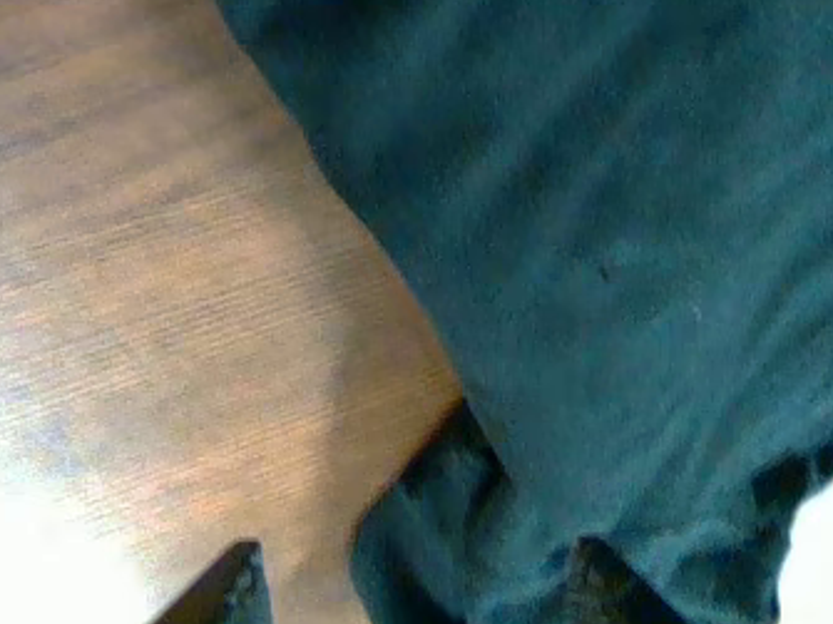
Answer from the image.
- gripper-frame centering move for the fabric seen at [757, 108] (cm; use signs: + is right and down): +6.0, -3.9
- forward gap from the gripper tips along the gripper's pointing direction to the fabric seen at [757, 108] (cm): 7.3
